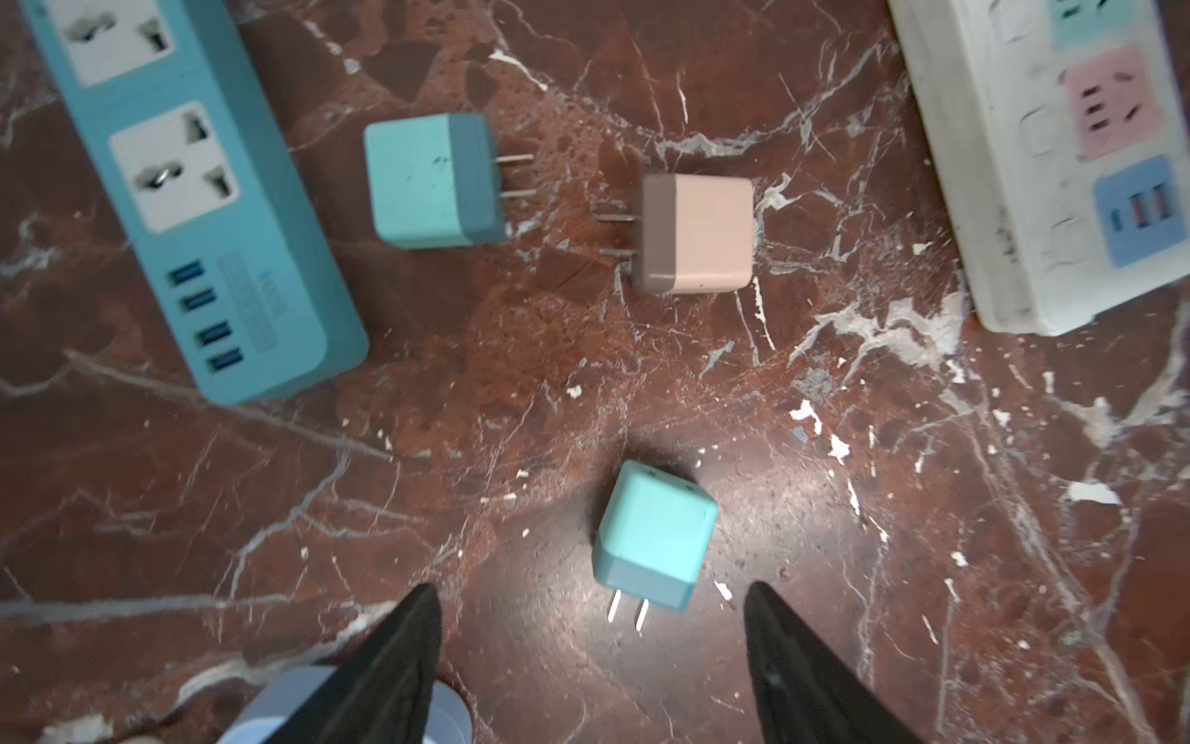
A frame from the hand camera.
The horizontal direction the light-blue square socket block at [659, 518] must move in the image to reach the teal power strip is left.
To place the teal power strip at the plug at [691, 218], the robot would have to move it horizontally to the right in the image.
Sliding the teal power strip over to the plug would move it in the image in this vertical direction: down.
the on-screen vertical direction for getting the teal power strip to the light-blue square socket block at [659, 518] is down
